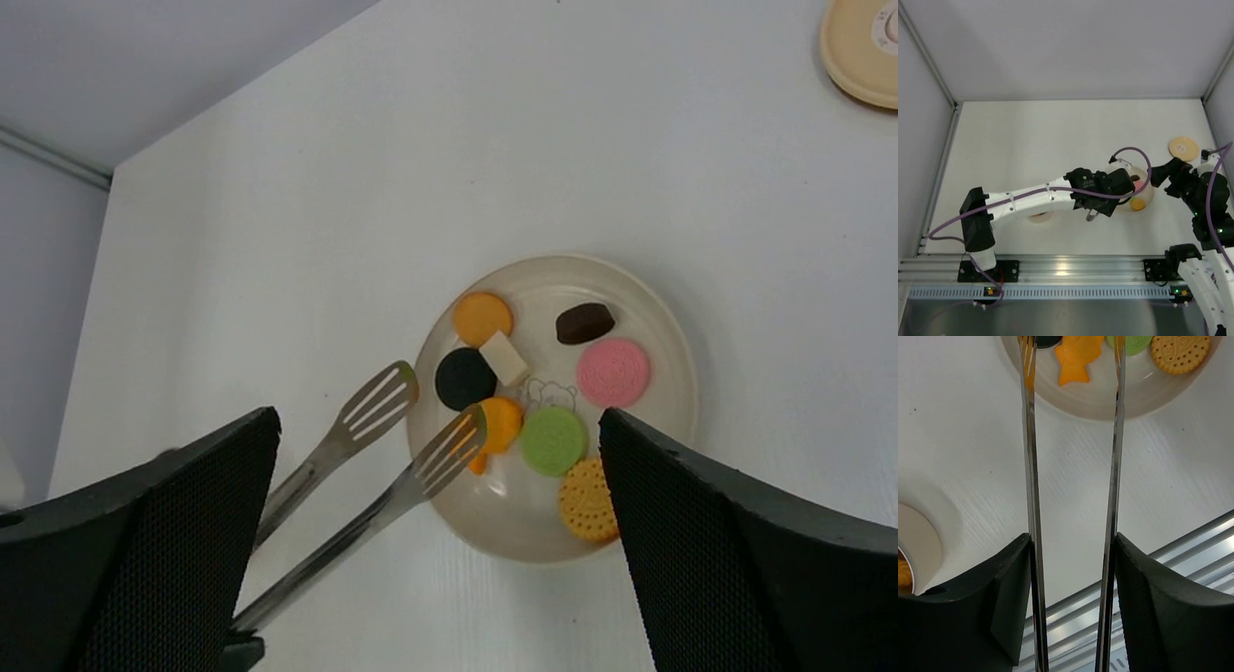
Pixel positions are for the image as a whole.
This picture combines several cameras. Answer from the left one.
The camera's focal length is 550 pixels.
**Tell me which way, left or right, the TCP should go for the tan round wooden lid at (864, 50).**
I'm going with right.

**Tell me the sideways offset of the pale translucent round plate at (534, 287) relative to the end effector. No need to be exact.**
Around 7 cm right.

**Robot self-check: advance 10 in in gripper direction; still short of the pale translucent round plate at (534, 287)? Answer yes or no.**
No

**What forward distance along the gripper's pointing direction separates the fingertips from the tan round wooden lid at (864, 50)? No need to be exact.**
24 cm more.

